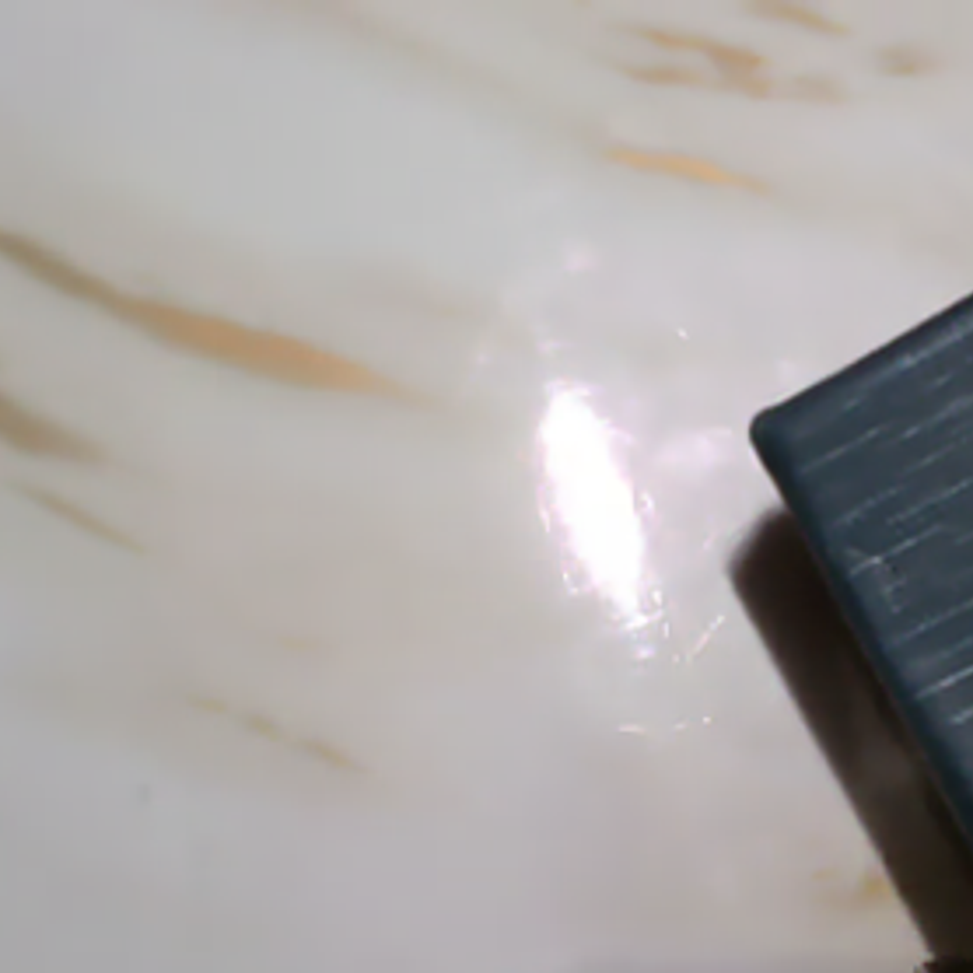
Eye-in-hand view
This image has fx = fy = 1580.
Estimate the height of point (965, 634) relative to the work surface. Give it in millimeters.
69 millimeters
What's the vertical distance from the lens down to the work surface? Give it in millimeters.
260 millimeters
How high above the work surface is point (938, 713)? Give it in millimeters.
67 millimeters
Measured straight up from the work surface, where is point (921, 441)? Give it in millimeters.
70 millimeters
